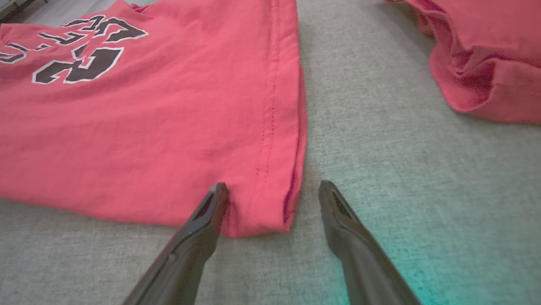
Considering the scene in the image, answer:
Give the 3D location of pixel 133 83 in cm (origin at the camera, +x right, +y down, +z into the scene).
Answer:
(-9.2, -4.6, 15.6)

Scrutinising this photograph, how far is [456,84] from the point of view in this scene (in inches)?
4.63

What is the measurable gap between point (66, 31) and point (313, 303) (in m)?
0.312

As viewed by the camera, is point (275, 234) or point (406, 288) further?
point (275, 234)

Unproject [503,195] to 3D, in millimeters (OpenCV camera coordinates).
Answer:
(94, 17, 88)

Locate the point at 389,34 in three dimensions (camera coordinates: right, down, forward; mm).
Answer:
(80, -79, 159)

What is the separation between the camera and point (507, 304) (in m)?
0.068

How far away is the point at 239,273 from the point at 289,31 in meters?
0.140

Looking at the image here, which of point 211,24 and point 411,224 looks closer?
point 411,224

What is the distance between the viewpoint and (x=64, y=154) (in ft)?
0.398

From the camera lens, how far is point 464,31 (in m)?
0.104

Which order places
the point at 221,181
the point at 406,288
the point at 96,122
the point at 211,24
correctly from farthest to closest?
1. the point at 211,24
2. the point at 96,122
3. the point at 221,181
4. the point at 406,288

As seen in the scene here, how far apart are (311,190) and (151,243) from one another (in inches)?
2.90

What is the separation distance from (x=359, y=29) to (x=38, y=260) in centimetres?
23.1

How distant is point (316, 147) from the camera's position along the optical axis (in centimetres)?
11.2

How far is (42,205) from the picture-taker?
0.383ft

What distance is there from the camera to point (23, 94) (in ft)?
0.520

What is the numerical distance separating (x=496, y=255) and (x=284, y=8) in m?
0.172

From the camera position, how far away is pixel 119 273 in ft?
0.298

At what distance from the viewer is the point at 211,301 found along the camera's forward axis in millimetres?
81

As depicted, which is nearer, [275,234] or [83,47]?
[275,234]

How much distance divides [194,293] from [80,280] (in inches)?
2.53

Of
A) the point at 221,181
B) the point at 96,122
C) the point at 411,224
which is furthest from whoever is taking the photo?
the point at 96,122
